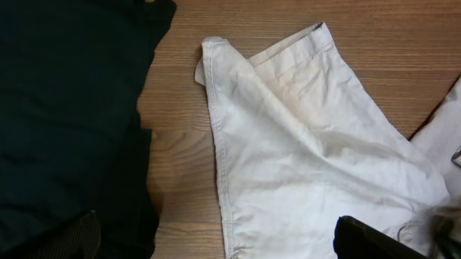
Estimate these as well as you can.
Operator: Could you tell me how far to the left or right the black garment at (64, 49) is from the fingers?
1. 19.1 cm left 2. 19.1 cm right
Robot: 1. 19.1 cm left
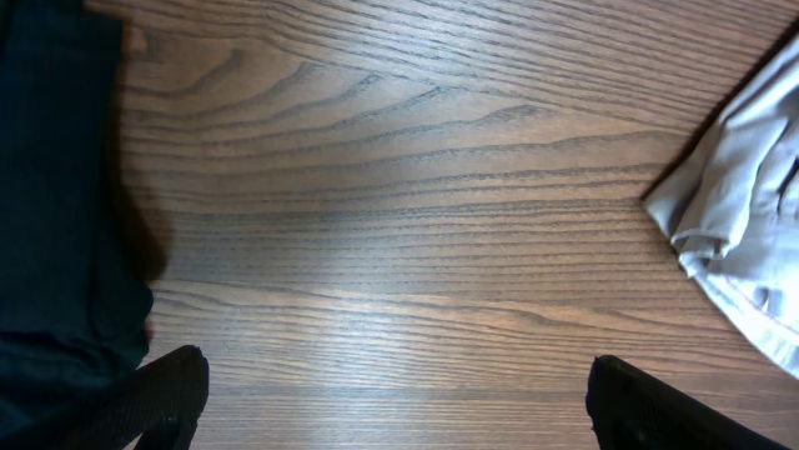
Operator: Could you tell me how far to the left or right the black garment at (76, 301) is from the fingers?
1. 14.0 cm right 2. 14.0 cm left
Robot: 2. 14.0 cm left
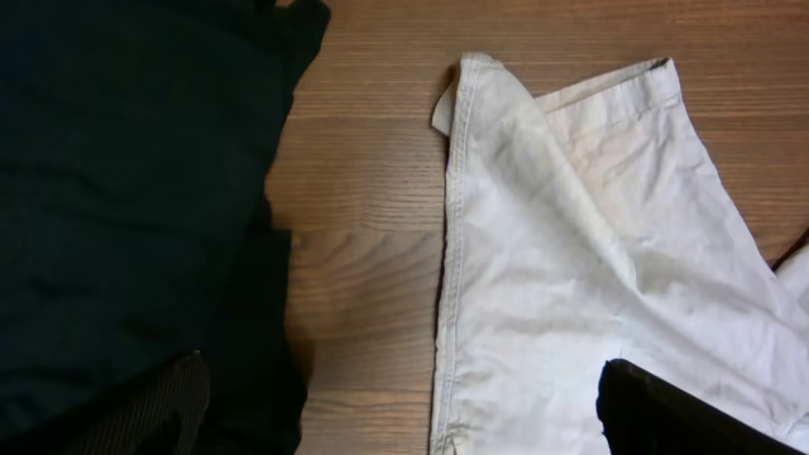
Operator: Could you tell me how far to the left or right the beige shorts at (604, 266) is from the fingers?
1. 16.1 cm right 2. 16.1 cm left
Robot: 1. 16.1 cm right
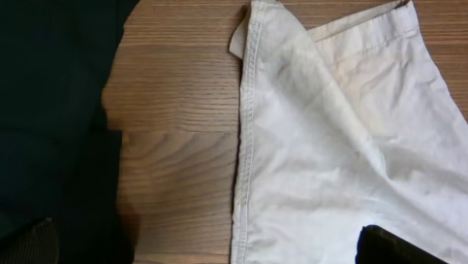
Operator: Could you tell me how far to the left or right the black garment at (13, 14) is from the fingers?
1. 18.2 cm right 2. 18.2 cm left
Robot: 2. 18.2 cm left
